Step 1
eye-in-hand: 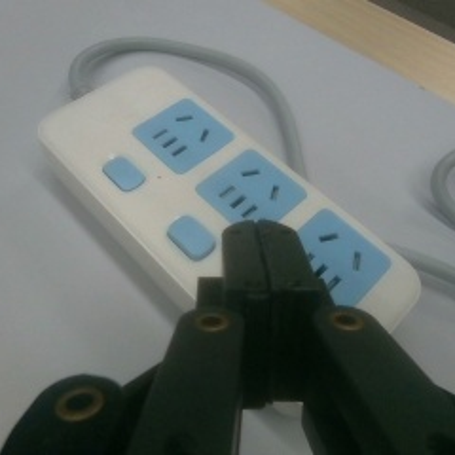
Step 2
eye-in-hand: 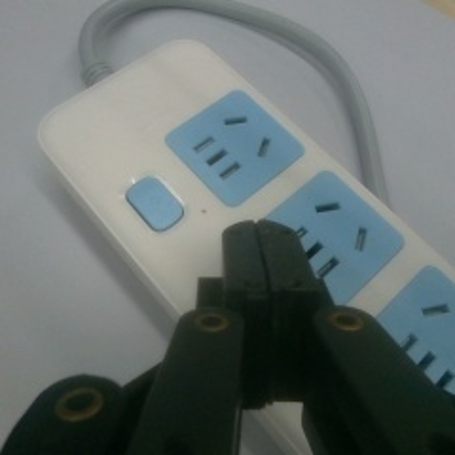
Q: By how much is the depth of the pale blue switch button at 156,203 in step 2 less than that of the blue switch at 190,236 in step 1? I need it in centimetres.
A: 3.1 centimeters
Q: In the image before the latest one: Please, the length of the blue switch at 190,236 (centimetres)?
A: approximately 1.9 centimeters
